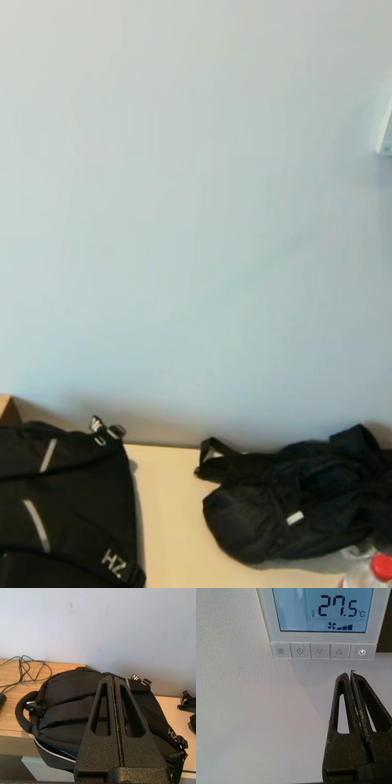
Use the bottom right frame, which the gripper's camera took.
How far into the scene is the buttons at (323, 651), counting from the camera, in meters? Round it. 0.14m
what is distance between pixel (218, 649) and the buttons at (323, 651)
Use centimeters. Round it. 11cm
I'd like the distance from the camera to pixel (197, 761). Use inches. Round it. 15in
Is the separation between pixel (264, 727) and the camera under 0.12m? no
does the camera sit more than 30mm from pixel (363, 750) yes
